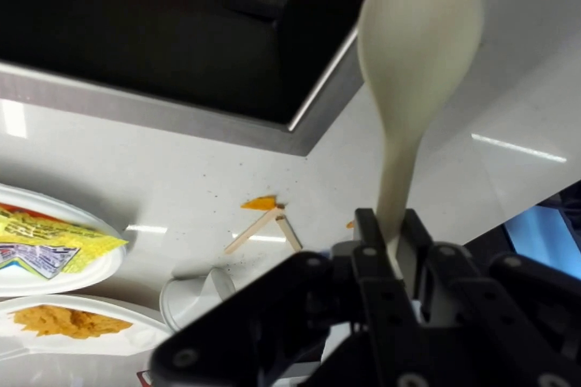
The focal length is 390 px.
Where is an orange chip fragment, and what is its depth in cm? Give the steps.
Location: (260, 203)
Opposite edges: (242, 208), (276, 201)
Apparent size = √((276 − 242)² + (208 − 201)²) = 35 px
Physical size ≈ 2.1 cm
Depth = focal length × physical size ÷ apparent size = 390 × 2.1 ÷ 35 = 23.4 cm
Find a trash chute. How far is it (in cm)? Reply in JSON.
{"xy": [179, 117], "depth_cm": 16.9}
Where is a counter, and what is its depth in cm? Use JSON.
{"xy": [314, 183], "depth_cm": 23.2}
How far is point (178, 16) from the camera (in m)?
0.137
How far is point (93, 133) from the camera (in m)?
0.172
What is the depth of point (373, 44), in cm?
13.5
